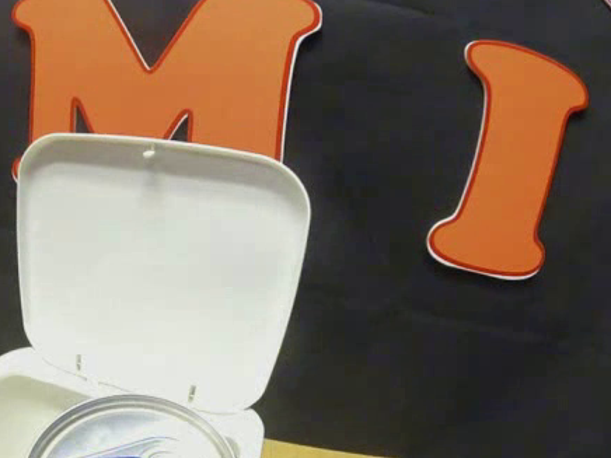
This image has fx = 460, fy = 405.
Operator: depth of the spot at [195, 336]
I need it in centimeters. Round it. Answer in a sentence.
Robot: The range from the camera to the spot at [195, 336] is 27 centimeters.
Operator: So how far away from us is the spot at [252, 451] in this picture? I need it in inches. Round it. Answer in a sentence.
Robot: The z-distance from the camera to the spot at [252, 451] is 9 inches.
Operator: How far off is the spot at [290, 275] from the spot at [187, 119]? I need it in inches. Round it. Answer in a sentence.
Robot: The segment joining the spot at [187, 119] and the spot at [290, 275] has a length of 10 inches.
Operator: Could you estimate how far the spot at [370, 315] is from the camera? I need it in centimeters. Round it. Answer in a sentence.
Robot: The spot at [370, 315] appears at a camera distance of 49 centimeters.
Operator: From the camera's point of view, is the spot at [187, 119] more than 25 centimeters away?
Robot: yes
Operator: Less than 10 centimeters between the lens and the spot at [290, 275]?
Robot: no
